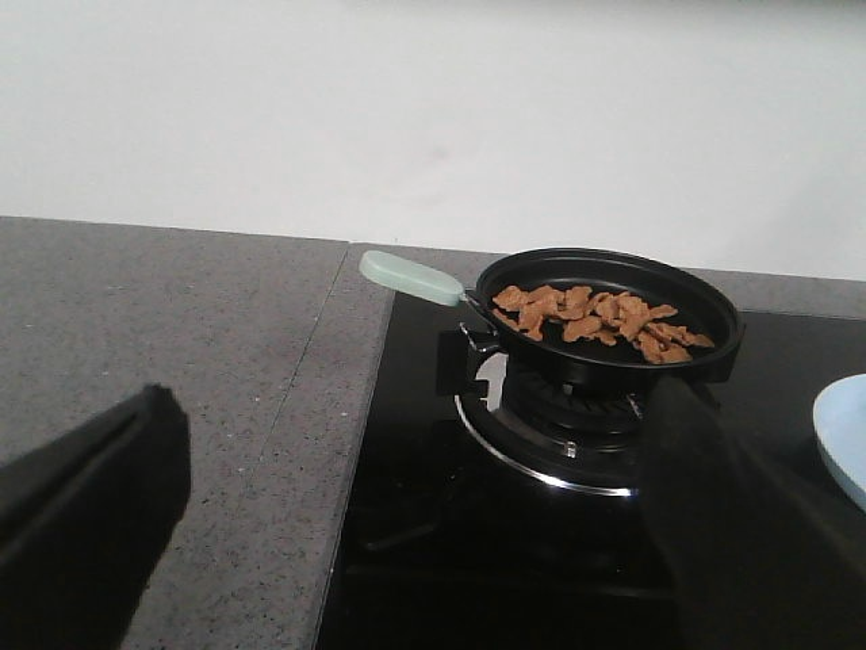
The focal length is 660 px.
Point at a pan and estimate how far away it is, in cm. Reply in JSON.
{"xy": [593, 366], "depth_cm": 36.1}
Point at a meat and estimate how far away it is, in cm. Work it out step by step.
Pixel: (602, 317)
Endpoints: (493, 298), (712, 341)
Apparent size = √((712 − 493)² + (341 − 298)²) = 223 px
True size ≈ 14.6 cm
Distance from the camera = focal length × true size ÷ apparent size = 660 × 14.6 ÷ 223 = 43.2 cm
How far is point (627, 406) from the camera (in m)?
0.419
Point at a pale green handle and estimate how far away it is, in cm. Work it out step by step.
Pixel: (393, 271)
Endpoints: (360, 261), (463, 295)
Apparent size = √((463 − 360)² + (295 − 261)²) = 108 px
True size ≈ 6.5 cm
Distance from the camera = focal length × true size ÷ apparent size = 660 × 6.5 ÷ 108 = 39.7 cm
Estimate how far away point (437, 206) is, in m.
0.692
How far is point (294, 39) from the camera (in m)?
0.616
